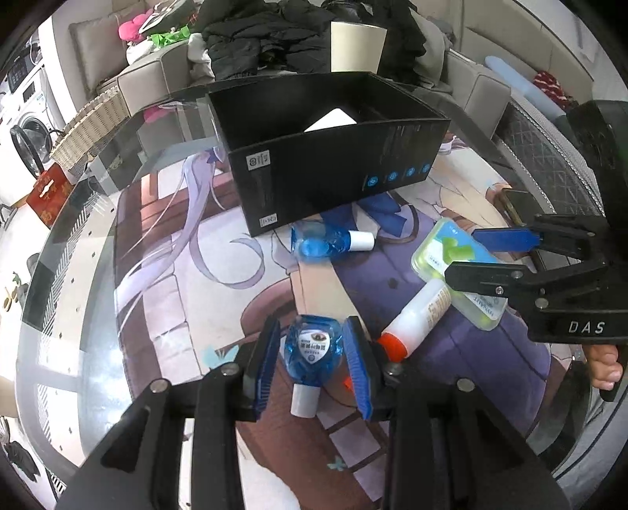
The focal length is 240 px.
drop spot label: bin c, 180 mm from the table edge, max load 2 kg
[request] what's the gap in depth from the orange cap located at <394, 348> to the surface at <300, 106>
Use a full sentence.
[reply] The distance from the camera to the surface at <300, 106> exceeds that to the orange cap located at <394, 348> by 0.093 metres.
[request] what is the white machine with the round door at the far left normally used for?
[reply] washing clothes
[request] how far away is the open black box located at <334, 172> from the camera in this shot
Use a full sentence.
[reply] The distance from the camera to the open black box located at <334, 172> is 0.153 metres.
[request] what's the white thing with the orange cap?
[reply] a small bottle
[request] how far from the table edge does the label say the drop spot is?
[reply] 180 mm
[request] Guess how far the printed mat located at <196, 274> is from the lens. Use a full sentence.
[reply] From the viewpoint of this photo, the printed mat located at <196, 274> is 0.154 metres away.
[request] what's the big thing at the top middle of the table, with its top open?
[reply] a black box
